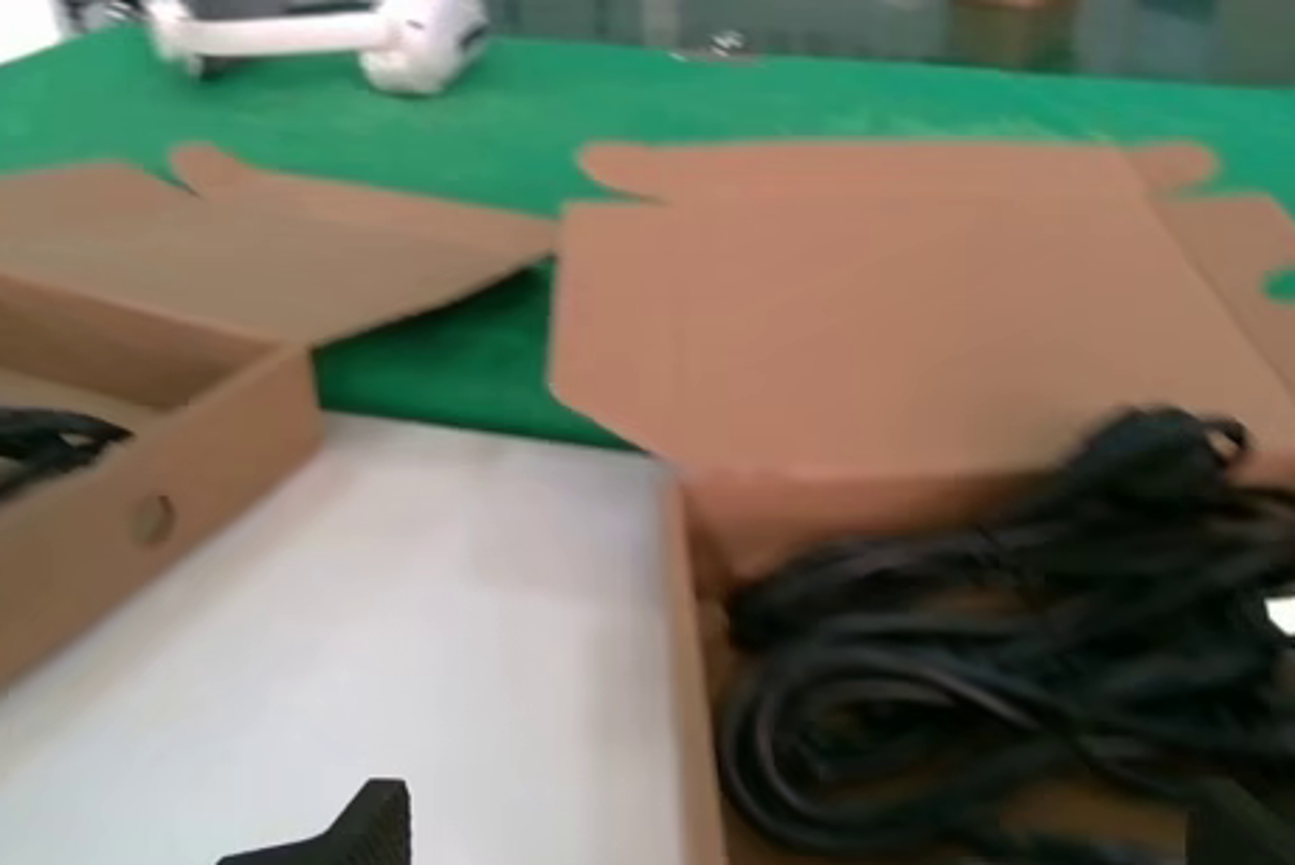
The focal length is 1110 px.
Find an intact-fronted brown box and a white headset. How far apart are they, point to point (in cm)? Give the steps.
Intact-fronted brown box: pixel (857, 339), depth ≈ 42.7 cm
White headset: pixel (420, 29), depth ≈ 79.6 cm
Offset in the image plane ≈ 36.0 cm
Depth offset = 79.6 − 42.7 = 36.9 cm
Total distance = √(offset in the image plane² + depth offset²) = √(36.0² + 36.9²) = 51.6 cm
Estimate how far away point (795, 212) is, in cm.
49.2
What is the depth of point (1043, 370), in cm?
41.4
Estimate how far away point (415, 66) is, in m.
0.807
